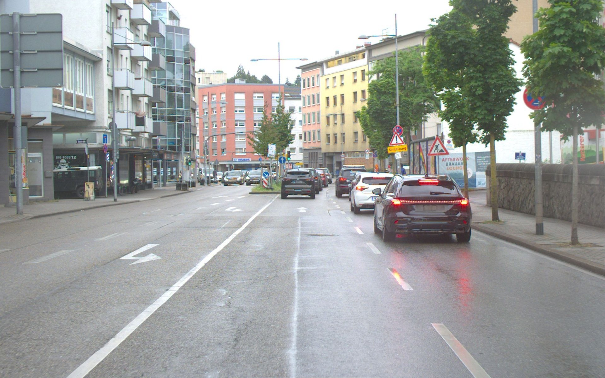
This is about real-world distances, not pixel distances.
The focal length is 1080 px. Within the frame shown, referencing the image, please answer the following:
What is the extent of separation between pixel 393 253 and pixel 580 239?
4.86 meters

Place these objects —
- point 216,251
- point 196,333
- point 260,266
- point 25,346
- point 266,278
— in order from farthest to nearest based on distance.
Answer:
1. point 216,251
2. point 260,266
3. point 266,278
4. point 196,333
5. point 25,346

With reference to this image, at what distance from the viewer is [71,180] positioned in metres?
68.4

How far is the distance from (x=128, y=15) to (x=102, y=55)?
8.74 metres

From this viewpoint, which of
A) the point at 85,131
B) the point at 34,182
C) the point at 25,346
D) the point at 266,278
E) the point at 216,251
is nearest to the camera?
the point at 25,346

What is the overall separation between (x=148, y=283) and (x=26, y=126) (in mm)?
37674

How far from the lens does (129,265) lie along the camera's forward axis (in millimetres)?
17569

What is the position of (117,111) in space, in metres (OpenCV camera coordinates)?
(-12.08, -4.82, 71.18)

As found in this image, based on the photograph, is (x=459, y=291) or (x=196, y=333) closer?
(x=196, y=333)

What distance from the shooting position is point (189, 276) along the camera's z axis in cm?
1560

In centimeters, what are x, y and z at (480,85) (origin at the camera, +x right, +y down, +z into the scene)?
(469, -258, 2808)

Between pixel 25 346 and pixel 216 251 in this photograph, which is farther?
pixel 216 251

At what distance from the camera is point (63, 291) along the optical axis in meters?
13.9

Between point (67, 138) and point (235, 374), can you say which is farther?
point (67, 138)

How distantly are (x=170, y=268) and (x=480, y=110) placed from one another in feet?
44.5

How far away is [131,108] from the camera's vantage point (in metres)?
77.7

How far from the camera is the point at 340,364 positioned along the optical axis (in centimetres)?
878

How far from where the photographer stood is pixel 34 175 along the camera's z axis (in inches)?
2006

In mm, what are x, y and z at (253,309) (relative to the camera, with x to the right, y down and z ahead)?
(-529, 1398, 12261)

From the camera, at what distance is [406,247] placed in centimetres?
2219

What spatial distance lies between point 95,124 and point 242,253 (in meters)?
51.9

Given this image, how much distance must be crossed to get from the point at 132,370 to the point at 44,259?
37.0ft

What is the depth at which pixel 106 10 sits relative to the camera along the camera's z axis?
70.3 m
